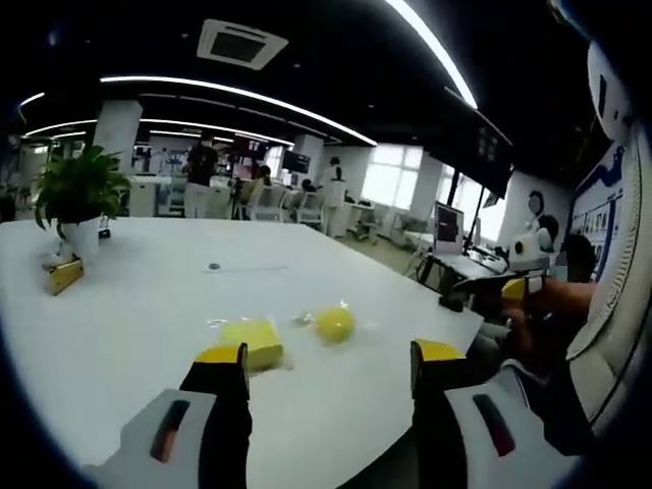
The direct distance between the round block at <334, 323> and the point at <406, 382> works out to 7.2 inches.
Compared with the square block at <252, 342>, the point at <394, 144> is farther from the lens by 195.5 inches.
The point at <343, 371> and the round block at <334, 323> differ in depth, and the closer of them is the point at <343, 371>.
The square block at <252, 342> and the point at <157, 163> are 224.5 inches apart.
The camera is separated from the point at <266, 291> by 20.5 inches.
